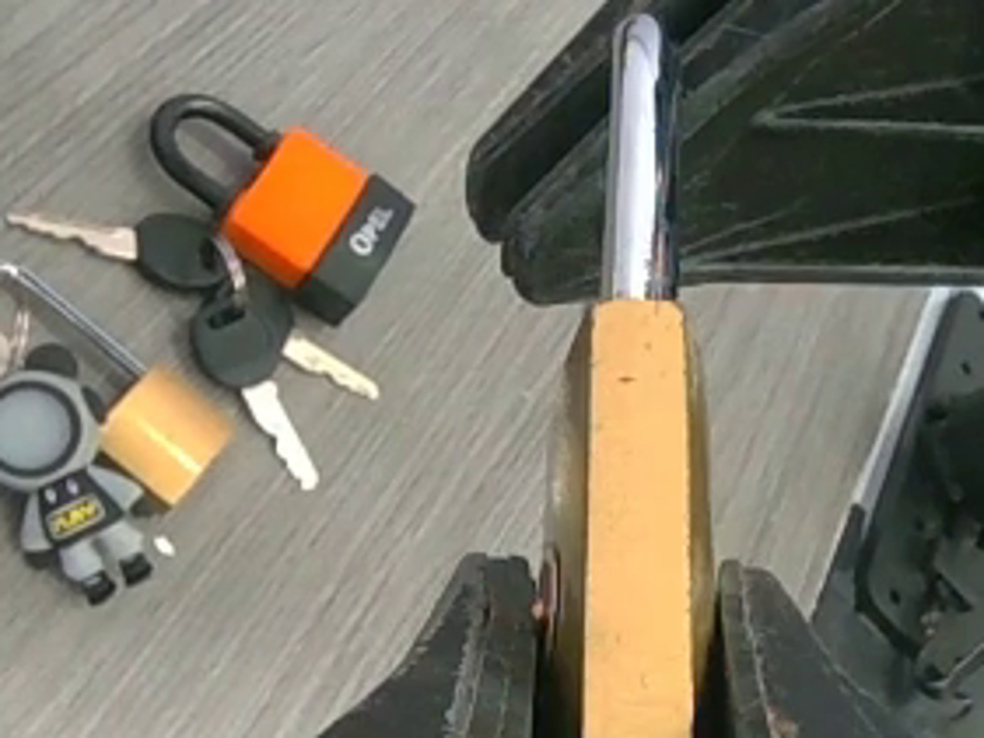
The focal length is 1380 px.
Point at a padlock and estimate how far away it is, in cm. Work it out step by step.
Position in the image: (316, 222)
Opposite edges: (153, 121), (379, 268)
Span in the image = sqrt((379 - 153)^2 + (268 - 121)^2) = 270 px
Real span ≈ 7.1 cm
Distance = focal length * real span / span in the image = 1380 * 7.1 / 270 = 36.3 cm
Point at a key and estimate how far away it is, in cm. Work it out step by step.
Position in the image: (229, 334)
Opposite edges: (211, 302), (318, 479)
Span in the image = sqrt((318 - 211)^2 + (479 - 302)^2) = 207 px
Real span ≈ 5.4 cm
Distance = focal length * real span / span in the image = 1380 * 5.4 / 207 = 36.0 cm
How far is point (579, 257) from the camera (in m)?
0.176
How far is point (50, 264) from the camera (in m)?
0.341
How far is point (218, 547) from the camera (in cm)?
34.3
